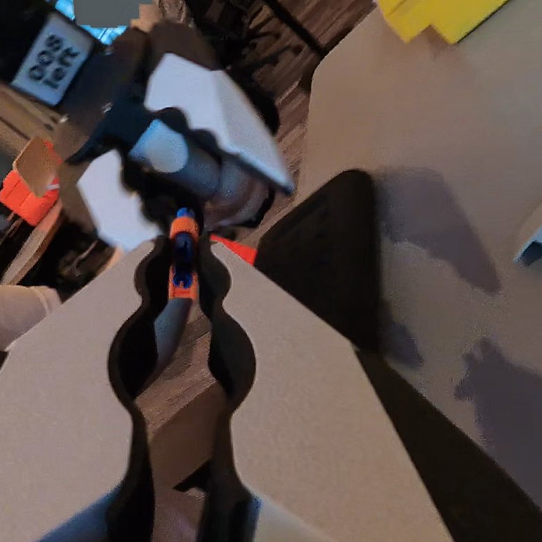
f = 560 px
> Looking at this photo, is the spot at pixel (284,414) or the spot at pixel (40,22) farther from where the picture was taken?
I'd go with the spot at pixel (40,22).
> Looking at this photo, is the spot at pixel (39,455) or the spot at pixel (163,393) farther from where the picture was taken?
I'd go with the spot at pixel (163,393).
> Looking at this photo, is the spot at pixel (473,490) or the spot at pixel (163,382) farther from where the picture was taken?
I'd go with the spot at pixel (163,382).
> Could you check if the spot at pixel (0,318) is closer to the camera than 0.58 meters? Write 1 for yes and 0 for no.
1
